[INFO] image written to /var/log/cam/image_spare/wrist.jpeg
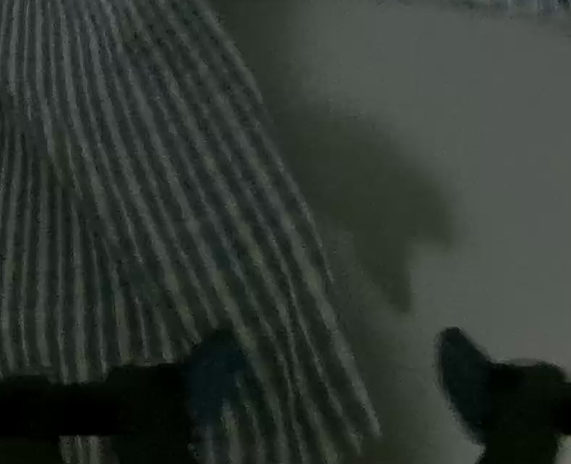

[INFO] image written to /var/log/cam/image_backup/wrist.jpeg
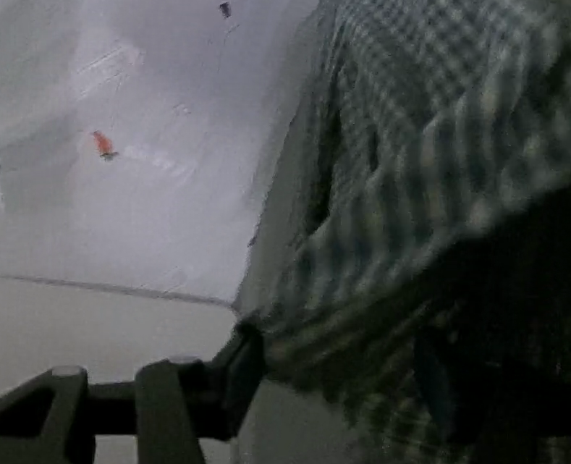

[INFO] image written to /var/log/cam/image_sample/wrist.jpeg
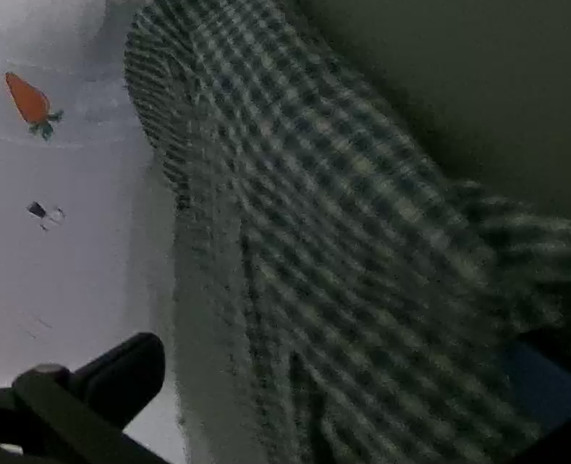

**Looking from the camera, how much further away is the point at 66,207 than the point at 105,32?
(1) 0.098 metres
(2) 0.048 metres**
(1)

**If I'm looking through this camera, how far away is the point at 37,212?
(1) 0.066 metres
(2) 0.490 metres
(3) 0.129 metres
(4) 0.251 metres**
(2)

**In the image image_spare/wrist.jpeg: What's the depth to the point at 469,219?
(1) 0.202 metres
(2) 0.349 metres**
(1)

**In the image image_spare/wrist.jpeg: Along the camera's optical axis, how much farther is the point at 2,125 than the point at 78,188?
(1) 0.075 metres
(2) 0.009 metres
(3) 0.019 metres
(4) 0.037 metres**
(4)

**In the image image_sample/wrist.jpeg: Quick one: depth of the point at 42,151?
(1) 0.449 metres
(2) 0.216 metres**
(1)

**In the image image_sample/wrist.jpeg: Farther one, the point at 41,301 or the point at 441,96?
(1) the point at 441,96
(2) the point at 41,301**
(2)

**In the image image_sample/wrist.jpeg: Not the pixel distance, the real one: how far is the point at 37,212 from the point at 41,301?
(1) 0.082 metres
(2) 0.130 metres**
(2)

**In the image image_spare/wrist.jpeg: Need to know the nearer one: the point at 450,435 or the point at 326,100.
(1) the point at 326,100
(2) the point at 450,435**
(2)

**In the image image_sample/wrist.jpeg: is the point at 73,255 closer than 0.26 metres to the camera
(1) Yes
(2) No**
(2)

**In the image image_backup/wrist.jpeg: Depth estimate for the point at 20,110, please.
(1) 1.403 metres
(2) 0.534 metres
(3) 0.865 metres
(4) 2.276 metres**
(3)

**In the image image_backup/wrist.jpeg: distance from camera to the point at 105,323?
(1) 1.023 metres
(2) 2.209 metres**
(1)

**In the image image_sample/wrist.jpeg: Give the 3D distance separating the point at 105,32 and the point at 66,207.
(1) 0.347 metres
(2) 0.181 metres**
(2)

